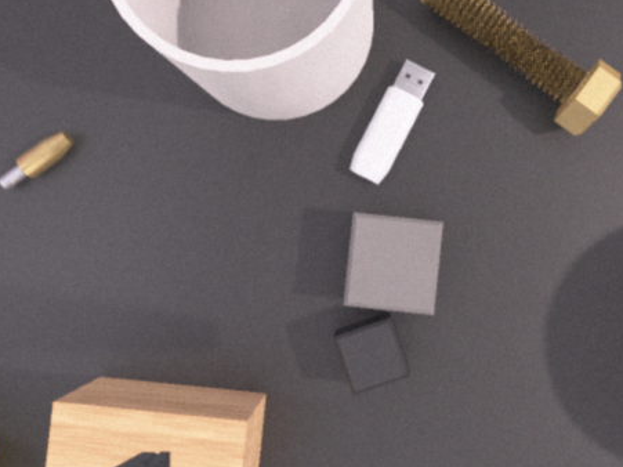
Question: How much distance separates the camera from the bolt @ [524, 51]? Report lengths in centimetres. Just the number.
Answer: 23.9

Question: Find the depth of the plug @ [37, 159]. Report lengths in centimetres. Just the number.
Answer: 26.6

Question: what depth is the USB stick @ [391, 123] at
Report lengths in centimetres. Just the number.
Answer: 25.3

Question: Say how far the bolt @ [524, 51] is from point [442, 118]. Report lengths in centimetres. Just the number.
Answer: 4.0

Question: Next, the distance between the USB stick @ [391, 123] and the plug @ [37, 159]. Report lengths in centimetres. Just the number.
Answer: 13.4

Question: Taking depth into account, what's the distance between the block @ [393, 263] and point [307, 144]? Report lengths in centimetres. Just the number.
Answer: 6.0

Question: For this image, determine the depth of the block @ [393, 263]. Report lengths in centimetres. Just the number.
Answer: 24.0

